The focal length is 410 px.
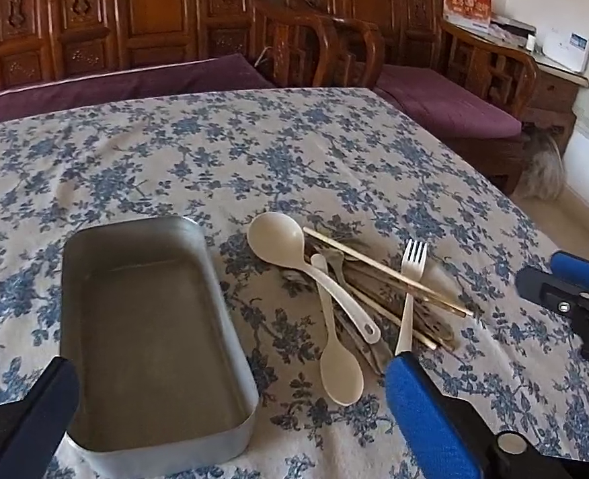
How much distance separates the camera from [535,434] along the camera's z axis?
0.288 m

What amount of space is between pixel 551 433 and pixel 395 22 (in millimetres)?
1585

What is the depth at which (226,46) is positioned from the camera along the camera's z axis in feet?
4.278

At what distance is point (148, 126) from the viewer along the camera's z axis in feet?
2.028

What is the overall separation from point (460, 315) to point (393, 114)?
513 mm

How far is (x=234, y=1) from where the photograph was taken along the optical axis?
1237 mm

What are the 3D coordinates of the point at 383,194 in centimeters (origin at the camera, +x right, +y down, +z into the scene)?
(11.9, -5.9, 54.1)

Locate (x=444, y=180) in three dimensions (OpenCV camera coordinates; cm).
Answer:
(23.0, -8.9, 59.8)

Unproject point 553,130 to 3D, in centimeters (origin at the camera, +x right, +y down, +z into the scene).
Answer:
(118.9, -48.6, 156.0)

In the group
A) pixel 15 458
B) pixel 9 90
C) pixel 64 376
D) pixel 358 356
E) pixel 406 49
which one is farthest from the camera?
pixel 406 49

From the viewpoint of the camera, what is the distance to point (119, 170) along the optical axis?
0.508 m

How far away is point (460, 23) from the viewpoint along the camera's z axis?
156.9 cm

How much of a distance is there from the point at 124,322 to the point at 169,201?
181 mm

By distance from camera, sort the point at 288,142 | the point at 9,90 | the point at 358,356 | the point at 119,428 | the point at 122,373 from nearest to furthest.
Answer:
the point at 119,428 → the point at 122,373 → the point at 358,356 → the point at 288,142 → the point at 9,90

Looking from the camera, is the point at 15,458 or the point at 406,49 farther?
the point at 406,49

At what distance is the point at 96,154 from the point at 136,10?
891mm

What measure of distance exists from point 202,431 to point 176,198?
0.288m

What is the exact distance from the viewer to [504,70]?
1.283 metres

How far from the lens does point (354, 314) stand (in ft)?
1.127

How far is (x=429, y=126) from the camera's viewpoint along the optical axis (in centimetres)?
106.4

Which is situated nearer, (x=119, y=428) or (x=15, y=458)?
(x=15, y=458)

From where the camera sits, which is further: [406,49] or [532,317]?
[406,49]

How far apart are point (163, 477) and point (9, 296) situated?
23.1 centimetres
